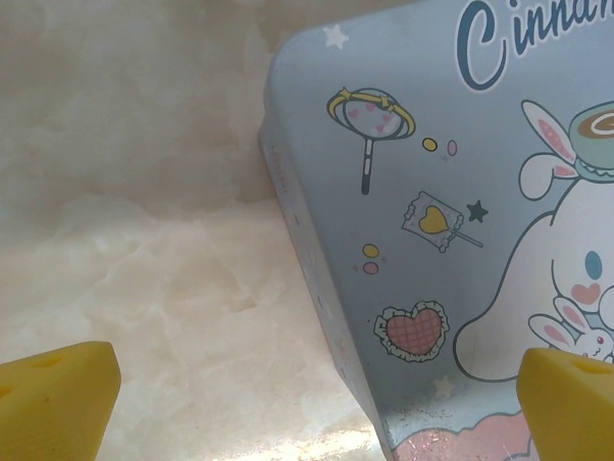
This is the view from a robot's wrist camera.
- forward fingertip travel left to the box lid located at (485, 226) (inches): 0.9
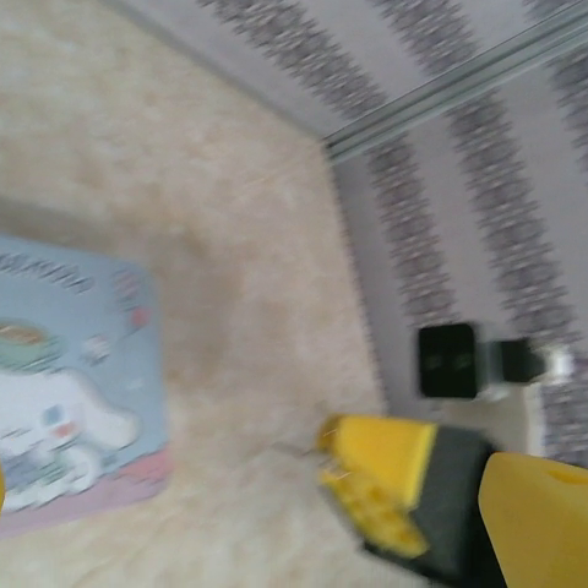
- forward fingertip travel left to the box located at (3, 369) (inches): 3.9
